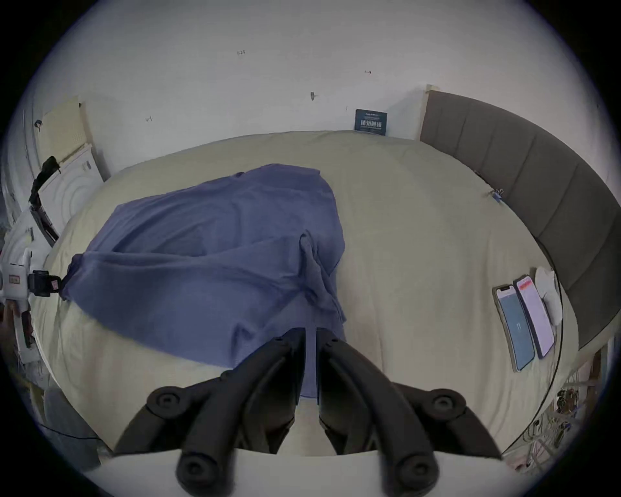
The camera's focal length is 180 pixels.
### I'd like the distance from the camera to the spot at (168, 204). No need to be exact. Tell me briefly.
The spot at (168, 204) has a depth from the camera of 314 millimetres.

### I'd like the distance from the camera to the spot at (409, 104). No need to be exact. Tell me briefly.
The spot at (409, 104) has a depth from the camera of 682 millimetres.

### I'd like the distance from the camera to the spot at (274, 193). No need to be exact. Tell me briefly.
The spot at (274, 193) has a depth from the camera of 314 millimetres.

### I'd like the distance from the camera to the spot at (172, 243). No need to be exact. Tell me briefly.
The spot at (172, 243) has a depth from the camera of 245 millimetres.

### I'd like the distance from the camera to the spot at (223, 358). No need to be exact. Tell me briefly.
The spot at (223, 358) has a depth from the camera of 152 millimetres.

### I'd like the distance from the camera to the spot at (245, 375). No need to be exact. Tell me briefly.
The spot at (245, 375) has a depth from the camera of 57 millimetres.

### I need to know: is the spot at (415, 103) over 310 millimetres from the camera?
Yep

